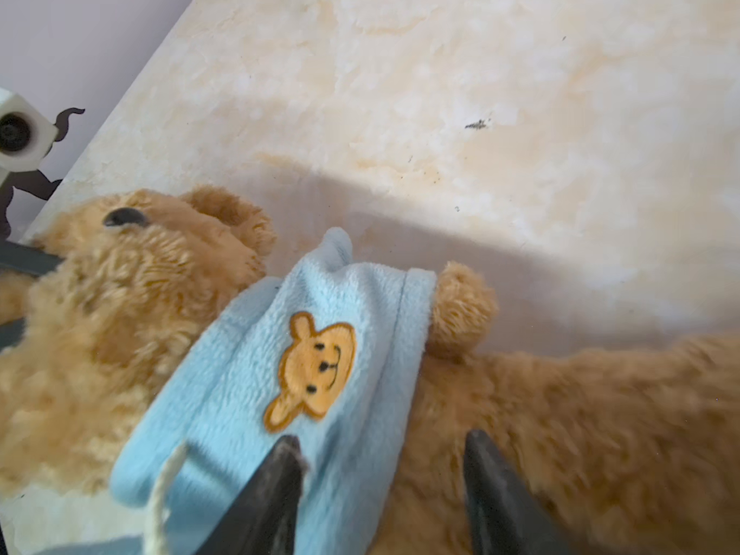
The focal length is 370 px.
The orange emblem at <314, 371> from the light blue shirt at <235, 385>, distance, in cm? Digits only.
2.6
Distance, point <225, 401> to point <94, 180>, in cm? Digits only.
47.3
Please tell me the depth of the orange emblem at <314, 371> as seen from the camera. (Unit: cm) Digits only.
12.2
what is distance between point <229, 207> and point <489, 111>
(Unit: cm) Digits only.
17.2
